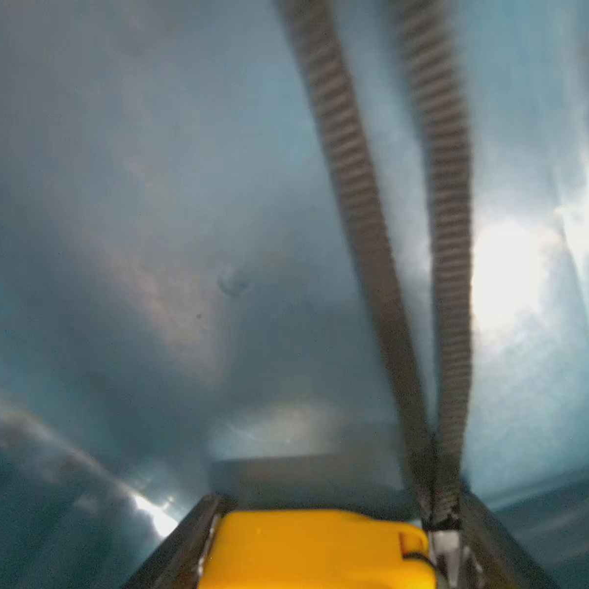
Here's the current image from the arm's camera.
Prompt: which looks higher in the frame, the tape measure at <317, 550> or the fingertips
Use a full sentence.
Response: In the frame, the fingertips appear higher than the tape measure at <317, 550>.

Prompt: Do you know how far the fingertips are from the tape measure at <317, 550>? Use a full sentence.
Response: From the fingertips, the distance to the tape measure at <317, 550> comes to 0.019 metres.

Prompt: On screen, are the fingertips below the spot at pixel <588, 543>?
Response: No.

